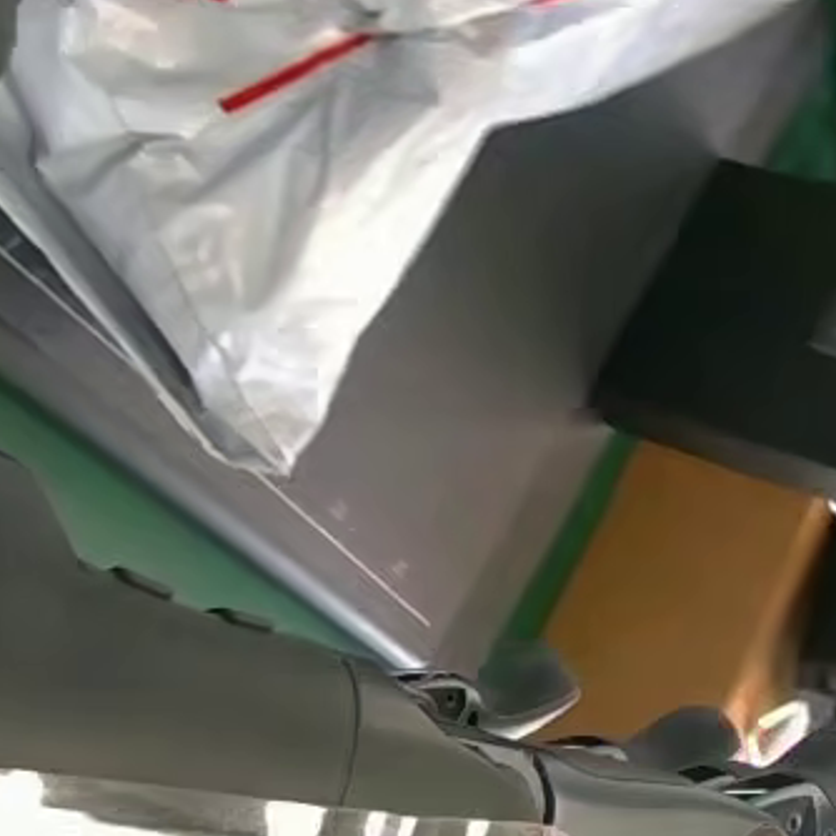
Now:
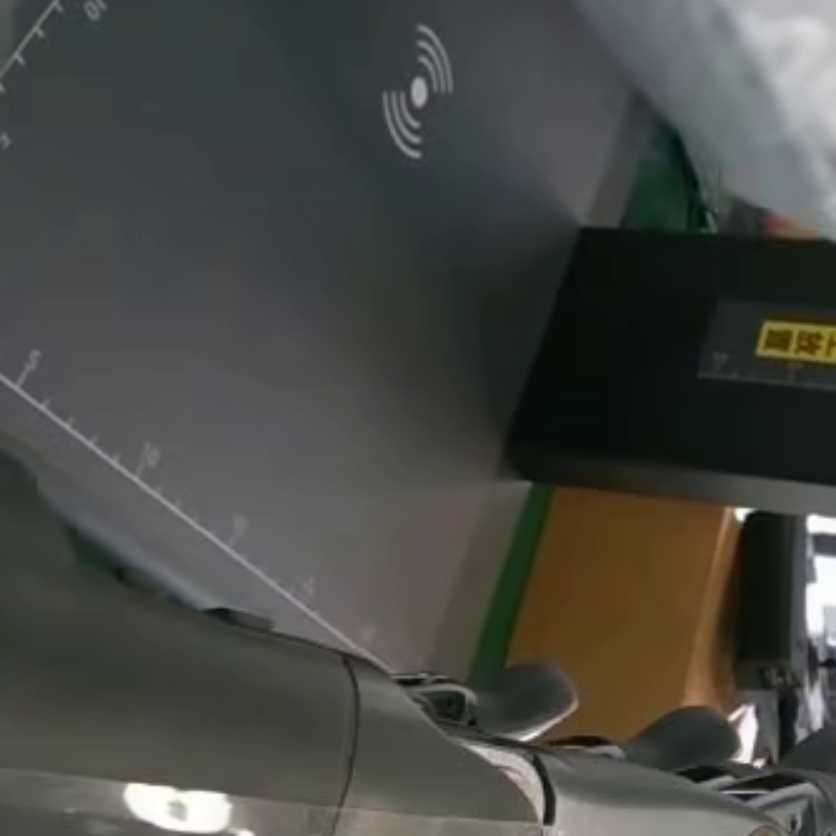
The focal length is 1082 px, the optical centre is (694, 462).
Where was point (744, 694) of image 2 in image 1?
[801, 697]
